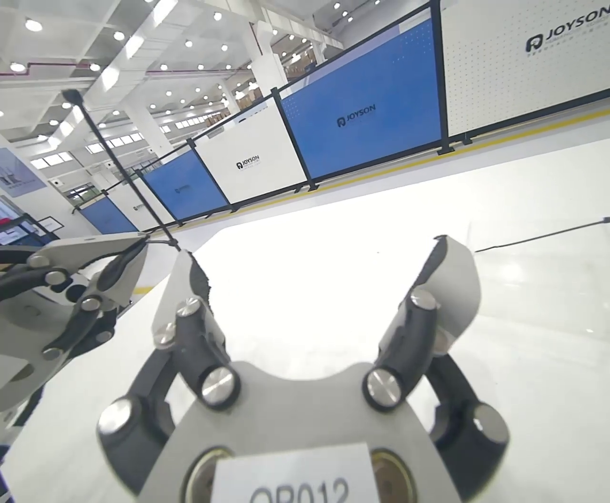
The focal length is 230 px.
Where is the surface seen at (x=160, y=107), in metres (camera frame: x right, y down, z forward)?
(-3.912, -3.526, 5.612)

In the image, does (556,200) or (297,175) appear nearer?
(556,200)

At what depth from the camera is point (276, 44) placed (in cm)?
565.6

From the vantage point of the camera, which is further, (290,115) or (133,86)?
(133,86)

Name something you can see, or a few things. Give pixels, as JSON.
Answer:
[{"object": "thin black zip tie", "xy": [114, 162]}]

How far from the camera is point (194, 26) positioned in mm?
5134

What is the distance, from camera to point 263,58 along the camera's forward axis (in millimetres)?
5340

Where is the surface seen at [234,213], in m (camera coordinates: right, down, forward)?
(-1.048, -0.392, 3.051)

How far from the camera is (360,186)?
2076mm

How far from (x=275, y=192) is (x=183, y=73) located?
555.8 centimetres

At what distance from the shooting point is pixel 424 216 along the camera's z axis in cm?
35.6

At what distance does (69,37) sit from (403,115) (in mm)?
6696

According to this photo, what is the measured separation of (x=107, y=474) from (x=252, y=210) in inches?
107.55

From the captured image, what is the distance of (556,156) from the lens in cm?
33.9

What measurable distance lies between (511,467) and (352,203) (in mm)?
433

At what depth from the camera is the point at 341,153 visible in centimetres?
233.5

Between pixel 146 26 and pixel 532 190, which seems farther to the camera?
pixel 146 26

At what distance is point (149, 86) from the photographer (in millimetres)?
5359
